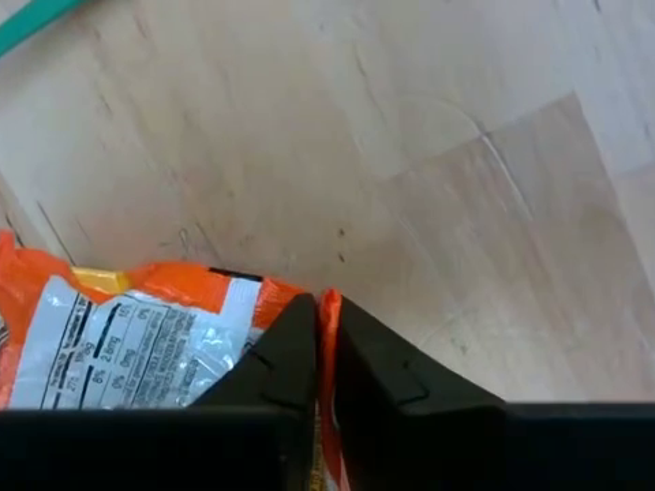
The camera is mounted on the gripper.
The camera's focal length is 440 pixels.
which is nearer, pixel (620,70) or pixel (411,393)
Pixel (411,393)

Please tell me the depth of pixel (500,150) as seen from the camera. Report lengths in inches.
4 in

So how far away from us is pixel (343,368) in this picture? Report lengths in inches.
3 in

